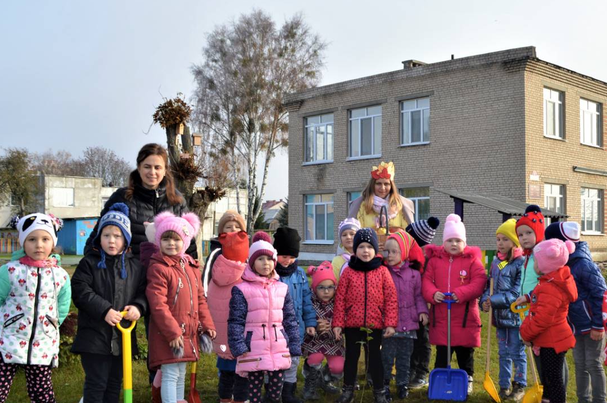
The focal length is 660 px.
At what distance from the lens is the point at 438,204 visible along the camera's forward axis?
2303cm

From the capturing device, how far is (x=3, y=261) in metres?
30.1

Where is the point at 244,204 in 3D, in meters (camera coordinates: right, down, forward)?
(-4.17, 0.21, 47.27)

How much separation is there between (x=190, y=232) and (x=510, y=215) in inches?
358

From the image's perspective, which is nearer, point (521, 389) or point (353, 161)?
point (521, 389)

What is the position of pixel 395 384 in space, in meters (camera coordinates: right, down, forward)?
(0.89, 1.76, 6.22)

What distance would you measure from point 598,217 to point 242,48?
66.0ft

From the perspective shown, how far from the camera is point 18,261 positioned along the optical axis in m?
4.46

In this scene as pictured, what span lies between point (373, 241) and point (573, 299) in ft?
5.63

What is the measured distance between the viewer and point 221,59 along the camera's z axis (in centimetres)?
3574

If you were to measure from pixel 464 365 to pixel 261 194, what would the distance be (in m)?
29.8

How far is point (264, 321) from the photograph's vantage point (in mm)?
5103

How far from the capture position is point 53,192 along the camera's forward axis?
5281 centimetres

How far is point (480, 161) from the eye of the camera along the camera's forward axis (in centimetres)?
2206

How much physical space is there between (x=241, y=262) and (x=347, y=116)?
2163cm

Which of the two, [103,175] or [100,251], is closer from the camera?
[100,251]

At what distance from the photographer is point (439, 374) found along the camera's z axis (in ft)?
19.2

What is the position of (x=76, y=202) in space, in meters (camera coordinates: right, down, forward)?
(-17.95, 0.08, 53.71)

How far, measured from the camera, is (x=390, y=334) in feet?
18.5

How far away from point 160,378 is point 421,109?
2023 cm

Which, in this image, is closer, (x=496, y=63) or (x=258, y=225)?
(x=496, y=63)

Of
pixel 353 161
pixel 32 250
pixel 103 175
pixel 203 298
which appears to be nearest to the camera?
pixel 32 250

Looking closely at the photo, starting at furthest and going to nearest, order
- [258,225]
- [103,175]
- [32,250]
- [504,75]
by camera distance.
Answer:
[103,175] → [258,225] → [504,75] → [32,250]
